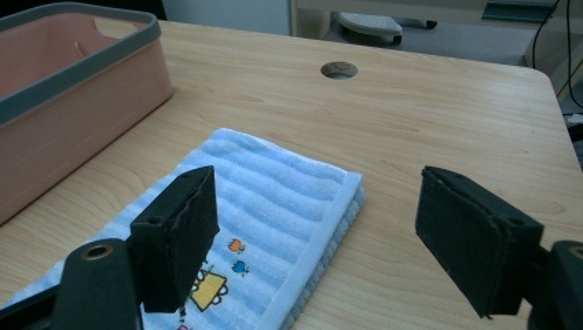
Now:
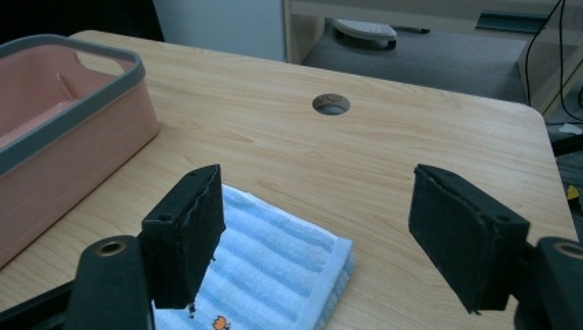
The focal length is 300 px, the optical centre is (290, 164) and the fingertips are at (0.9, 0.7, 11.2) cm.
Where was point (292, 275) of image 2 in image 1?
[304, 206]
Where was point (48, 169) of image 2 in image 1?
[71, 113]
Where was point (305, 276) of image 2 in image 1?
[317, 205]
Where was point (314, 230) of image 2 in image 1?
[324, 166]
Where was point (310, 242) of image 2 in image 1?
[321, 177]
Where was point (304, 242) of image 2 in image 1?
[315, 178]
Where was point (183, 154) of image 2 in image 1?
[196, 113]
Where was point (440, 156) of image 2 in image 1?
[447, 111]
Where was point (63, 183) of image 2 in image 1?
[85, 130]
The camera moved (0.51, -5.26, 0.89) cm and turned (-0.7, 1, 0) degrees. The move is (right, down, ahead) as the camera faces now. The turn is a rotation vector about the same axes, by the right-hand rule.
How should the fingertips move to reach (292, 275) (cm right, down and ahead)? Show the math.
In image 1: (304, 206)
Lens distortion: small
With the camera's turn undone = (304, 206) rotated by (0.7, -1, 0) degrees = (299, 202)
Parallax in y = 202 - 275 = -73 px
Pixels from centre = 202 - 164 = 38 px
Depth = (focal length · move down - pixels from centre · move ahead) / parallax = (300 · (-5.26) - 38 · 0.89) / (-73) = (-1578 - 33.82) / (-73) = -1611.82 / (-73) = 22.1 cm
Right of the camera = (x - centre x) · depth / focal length = (292 - 290) · 22.1 / 300 = 0.1 cm
Down from the camera = (y - centre y) · depth / focal length = (275 - 164) · 22.1 / 300 = 8.2 cm
From the fingertips = (right, down, depth) - fingertips = (0.1, 8.2, 22.1) - (0.9, 0.7, 11.2) = (-0.8, 7.5, 10.9) cm
Between the fingers? no
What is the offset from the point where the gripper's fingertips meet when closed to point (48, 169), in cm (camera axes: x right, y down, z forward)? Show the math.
In image 1: (71, 113)
Lens distortion: small
With the camera's turn undone = (71, 113) rotated by (0.7, -1, 0) degrees = (62, 109)
Parallax in y = 109 - 169 = -60 px
Pixels from centre = 109 - 164 = -55 px
Depth = (focal length · move down - pixels from centre · move ahead) / parallax = (300 · (-5.26) - (-55) · 0.89) / (-60) = (-1578 - (-48.95)) / (-60) = -1529.05 / (-60) = 25.5 cm
Right of the camera ≈ -20.8 cm
Down from the camera ≈ 0.4 cm
From the fingertips = (right, down, depth) - fingertips = (-20.8, 0.4, 25.5) - (0.9, 0.7, 11.2) = (-21.7, -0.3, 14.3) cm
Between the fingers? no
